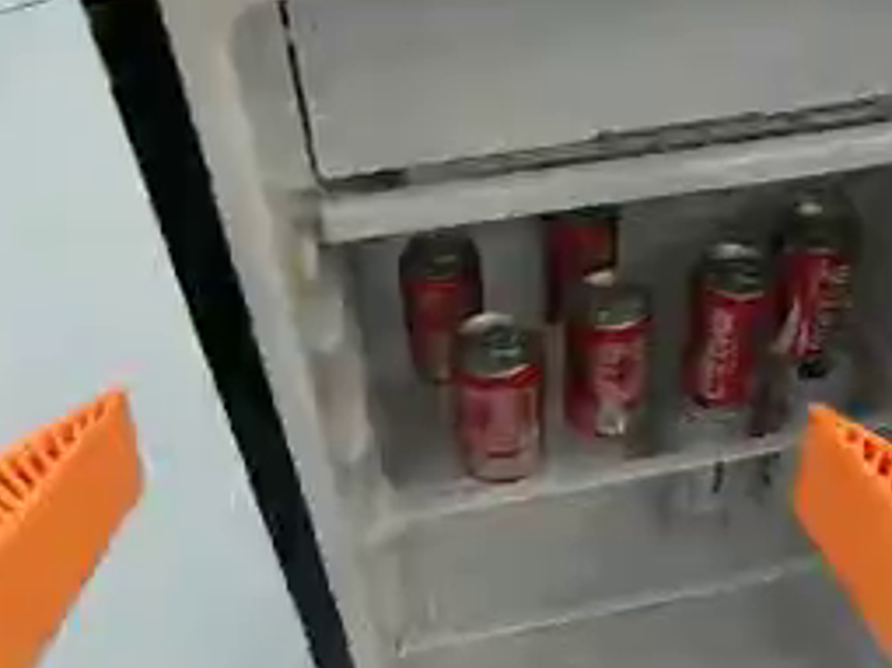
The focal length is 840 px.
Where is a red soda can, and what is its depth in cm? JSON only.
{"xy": [610, 313], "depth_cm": 52.0}
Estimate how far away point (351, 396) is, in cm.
48.4
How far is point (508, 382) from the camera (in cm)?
49.3
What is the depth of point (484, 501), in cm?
53.7
